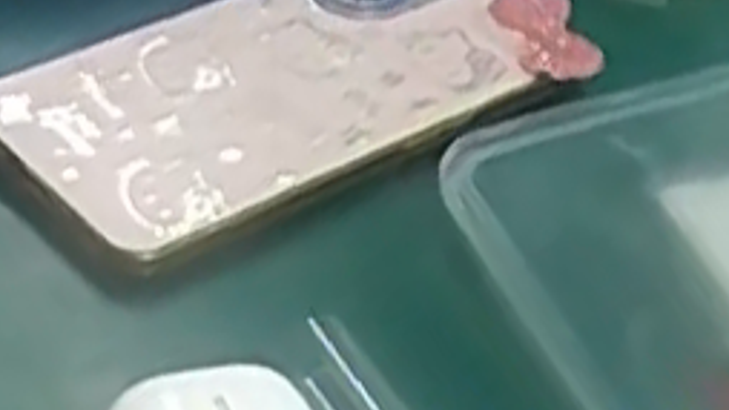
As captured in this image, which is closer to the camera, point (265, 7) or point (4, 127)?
point (4, 127)

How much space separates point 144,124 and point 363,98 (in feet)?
0.196

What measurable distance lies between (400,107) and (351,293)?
5.8 centimetres

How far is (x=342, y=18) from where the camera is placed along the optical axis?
470 mm

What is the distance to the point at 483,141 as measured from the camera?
429mm

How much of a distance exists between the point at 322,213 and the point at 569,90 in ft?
0.282

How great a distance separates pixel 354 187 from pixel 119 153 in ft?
0.198

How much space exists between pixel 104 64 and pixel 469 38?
0.341 ft

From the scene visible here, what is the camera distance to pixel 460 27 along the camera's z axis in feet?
1.550

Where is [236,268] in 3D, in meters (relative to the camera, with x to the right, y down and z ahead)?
(-0.031, 0.016, 0.400)

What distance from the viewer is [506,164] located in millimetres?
427

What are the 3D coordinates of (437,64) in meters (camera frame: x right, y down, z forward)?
(0.020, -0.039, 0.456)

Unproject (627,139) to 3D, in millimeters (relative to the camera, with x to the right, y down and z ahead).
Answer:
(70, -17, 438)

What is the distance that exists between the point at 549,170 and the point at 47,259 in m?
0.132

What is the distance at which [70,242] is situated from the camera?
0.389 metres

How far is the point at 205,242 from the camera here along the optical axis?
1.304 ft

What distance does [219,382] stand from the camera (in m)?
0.334

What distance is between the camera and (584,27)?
0.484 metres

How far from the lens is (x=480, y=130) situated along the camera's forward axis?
1.412ft
